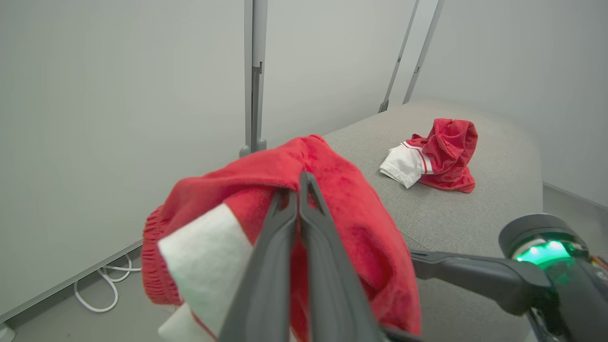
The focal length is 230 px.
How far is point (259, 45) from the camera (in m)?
0.652
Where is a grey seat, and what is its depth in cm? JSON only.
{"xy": [450, 221], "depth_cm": 40.9}
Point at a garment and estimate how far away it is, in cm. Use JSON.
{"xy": [427, 160], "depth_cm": 44.5}
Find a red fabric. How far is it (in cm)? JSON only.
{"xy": [448, 145], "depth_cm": 41.1}
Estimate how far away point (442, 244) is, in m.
0.381
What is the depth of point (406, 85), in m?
1.480
